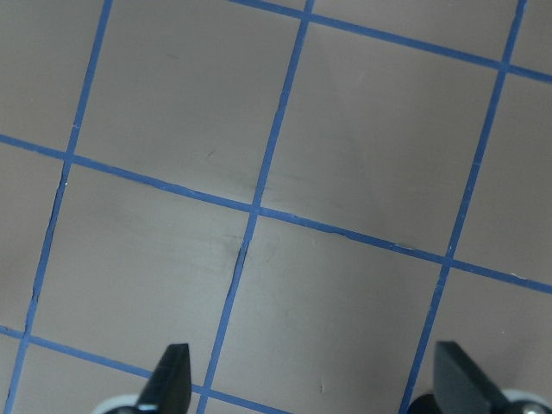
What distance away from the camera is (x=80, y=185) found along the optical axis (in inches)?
19.58

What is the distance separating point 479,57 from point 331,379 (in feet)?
1.398

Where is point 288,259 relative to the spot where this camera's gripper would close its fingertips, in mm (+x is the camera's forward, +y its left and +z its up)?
(328, 1, -6)

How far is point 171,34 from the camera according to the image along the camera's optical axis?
1.591ft

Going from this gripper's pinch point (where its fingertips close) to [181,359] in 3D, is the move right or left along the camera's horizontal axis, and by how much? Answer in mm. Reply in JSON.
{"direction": "left", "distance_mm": 45}

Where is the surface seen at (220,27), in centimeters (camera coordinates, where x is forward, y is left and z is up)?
(48.2, 7.2, 21.6)

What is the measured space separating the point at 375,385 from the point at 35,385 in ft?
1.417

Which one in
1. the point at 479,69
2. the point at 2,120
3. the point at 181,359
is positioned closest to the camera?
the point at 181,359

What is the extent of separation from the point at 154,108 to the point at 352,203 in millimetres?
268

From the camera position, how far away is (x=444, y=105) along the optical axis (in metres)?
0.473

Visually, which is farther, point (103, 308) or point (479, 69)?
point (103, 308)

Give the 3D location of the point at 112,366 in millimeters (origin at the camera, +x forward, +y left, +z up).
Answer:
(504, 212, -204)

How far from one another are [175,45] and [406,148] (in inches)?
12.06

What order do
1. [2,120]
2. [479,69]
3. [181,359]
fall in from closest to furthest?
[181,359]
[479,69]
[2,120]

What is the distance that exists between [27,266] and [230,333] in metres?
0.272

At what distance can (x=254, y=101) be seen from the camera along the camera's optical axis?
0.483m

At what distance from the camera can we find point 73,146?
496mm

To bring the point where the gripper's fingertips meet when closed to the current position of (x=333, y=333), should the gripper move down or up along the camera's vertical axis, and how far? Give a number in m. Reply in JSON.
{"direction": "down", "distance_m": 0.097}

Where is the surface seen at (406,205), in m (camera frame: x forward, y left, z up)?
(0.479, -0.152, 0.001)

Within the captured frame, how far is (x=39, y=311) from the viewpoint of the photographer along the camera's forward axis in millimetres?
506

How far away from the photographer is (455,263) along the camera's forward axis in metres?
0.479

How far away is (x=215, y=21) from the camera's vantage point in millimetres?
482

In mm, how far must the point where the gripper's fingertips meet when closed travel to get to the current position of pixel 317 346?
351

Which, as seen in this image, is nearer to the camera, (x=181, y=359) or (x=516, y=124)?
(x=181, y=359)

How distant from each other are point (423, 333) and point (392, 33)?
362mm

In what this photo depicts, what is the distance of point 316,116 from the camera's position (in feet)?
1.575

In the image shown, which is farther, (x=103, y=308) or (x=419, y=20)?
(x=103, y=308)
